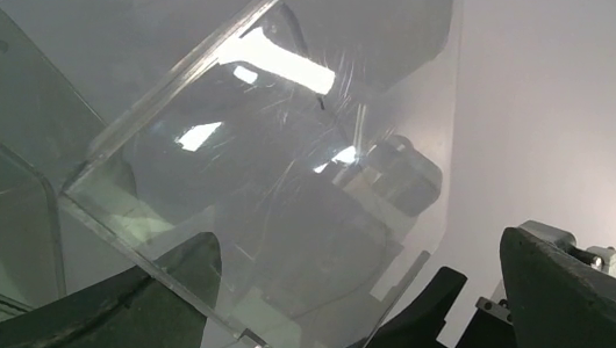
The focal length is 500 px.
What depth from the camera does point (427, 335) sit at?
1.087 feet

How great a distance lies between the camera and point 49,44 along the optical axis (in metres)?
0.317

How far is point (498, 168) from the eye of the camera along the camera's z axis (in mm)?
531

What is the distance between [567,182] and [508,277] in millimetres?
479

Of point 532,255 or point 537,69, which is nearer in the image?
point 532,255

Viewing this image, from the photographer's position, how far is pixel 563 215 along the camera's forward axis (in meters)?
0.563

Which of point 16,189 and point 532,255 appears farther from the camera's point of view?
point 16,189

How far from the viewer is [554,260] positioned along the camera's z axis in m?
0.106

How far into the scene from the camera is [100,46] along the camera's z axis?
0.328 metres

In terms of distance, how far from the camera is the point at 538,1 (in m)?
0.475

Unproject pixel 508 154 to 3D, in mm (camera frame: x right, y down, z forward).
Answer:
(220, -21, 526)

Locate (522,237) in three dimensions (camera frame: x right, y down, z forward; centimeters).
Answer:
(5.6, 1.7, 12.5)

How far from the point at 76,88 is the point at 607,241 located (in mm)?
596

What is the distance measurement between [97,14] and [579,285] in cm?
31.2

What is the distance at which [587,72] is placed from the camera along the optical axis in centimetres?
50.8

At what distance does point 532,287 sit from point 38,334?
0.100 metres

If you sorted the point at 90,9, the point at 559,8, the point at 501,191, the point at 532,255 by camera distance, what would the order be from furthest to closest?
the point at 501,191 → the point at 559,8 → the point at 90,9 → the point at 532,255

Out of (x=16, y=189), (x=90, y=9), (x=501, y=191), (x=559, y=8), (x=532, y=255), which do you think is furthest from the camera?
(x=501, y=191)

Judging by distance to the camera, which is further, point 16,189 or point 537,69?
point 537,69

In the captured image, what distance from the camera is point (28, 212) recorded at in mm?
351

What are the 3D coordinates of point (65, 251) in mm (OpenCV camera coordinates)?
(-167, 54, 368)

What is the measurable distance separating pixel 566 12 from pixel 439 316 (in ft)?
1.145

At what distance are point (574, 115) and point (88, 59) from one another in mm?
472
